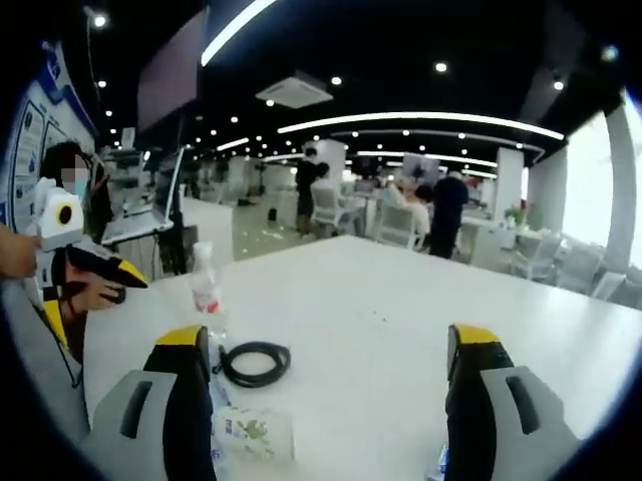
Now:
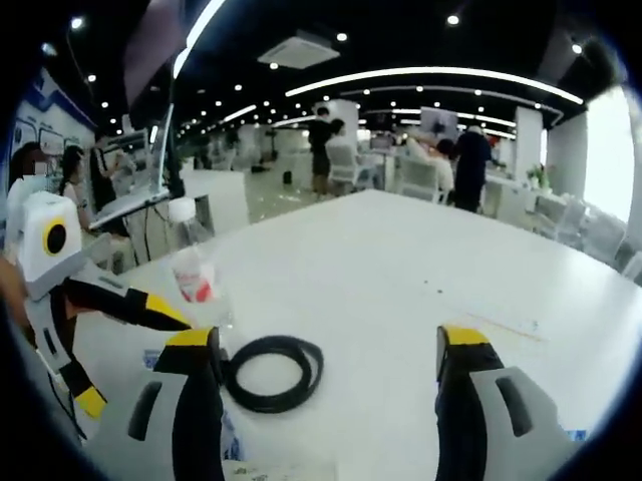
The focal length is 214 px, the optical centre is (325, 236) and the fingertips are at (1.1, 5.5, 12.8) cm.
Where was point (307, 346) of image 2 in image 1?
[281, 349]
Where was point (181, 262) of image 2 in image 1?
[198, 284]
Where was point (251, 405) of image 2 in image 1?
[238, 380]
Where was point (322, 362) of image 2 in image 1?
[289, 358]
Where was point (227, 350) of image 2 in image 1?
[224, 347]
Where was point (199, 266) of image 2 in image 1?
[211, 289]
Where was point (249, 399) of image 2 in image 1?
[238, 376]
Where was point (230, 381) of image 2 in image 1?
[226, 365]
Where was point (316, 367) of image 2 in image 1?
[285, 363]
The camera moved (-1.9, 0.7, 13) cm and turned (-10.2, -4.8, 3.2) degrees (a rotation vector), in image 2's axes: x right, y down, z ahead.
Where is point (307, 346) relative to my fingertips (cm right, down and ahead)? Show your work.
Same point in image 1: (281, 349)
Lens distortion: too large to triangulate
Depth ≈ 21.9 cm
Right of the camera ≈ -2.1 cm
Down from the camera ≈ 12.5 cm
Offset = (right, down, depth) - fingertips = (-2.1, 12.5, 21.9) - (1.1, 5.5, 12.8) = (-3.2, 7.0, 9.1) cm
If I closed now, would that point be between the fingertips? no
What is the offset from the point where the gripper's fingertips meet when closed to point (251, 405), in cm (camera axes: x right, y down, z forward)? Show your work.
Same point in image 1: (238, 380)
Lens distortion: noticeable, but triangulation still works here
With the camera's turn undone = (238, 380) rotated by (10.2, 4.8, -3.2) degrees = (271, 331)
Parallax in y = 331 - 405 = -74 px
Pixels from centre = 331 - 236 = 95 px
Depth = (focal length * move down - pixels from centre * move ahead) / parallax = (214 * 0.7 - 95 * 13) / (-74) = (149.8 - 1235) / (-74) = -1085.2 / (-74) = 14.7 cm
Right of the camera ≈ -7.1 cm
Down from the camera ≈ 16.2 cm
Offset = (right, down, depth) - fingertips = (-7.1, 16.2, 14.7) - (1.1, 5.5, 12.8) = (-8.2, 10.7, 1.9) cm
If I closed now, would that point be between the fingertips? no
